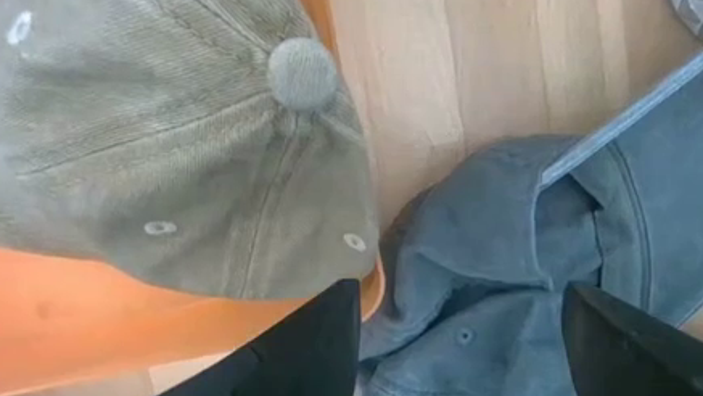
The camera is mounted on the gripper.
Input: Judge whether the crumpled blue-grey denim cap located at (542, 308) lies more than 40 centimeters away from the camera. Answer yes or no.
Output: No.
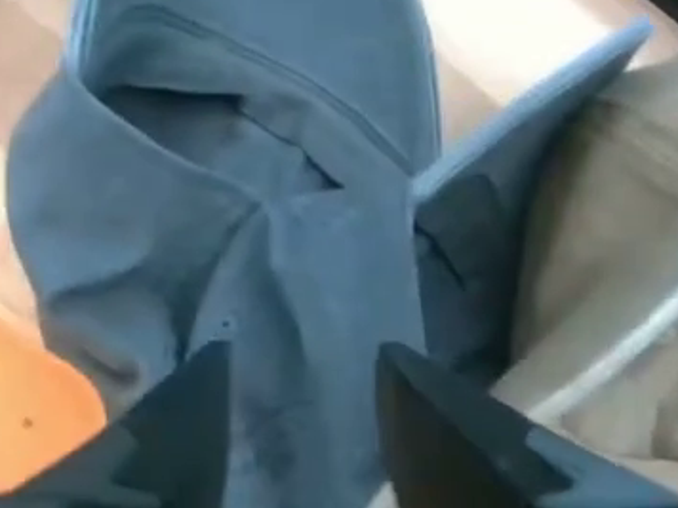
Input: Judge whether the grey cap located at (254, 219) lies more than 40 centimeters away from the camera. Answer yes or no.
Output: No.
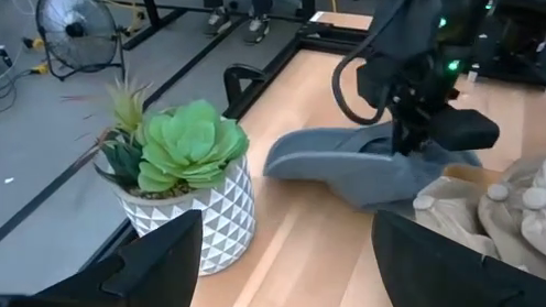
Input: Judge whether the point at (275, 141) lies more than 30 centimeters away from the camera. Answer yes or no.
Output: Yes.
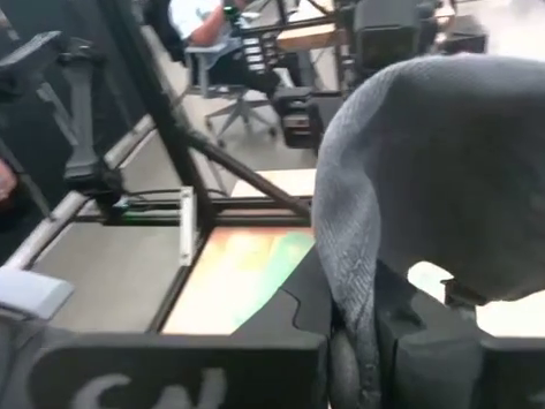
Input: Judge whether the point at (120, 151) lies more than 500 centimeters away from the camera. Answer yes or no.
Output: No.
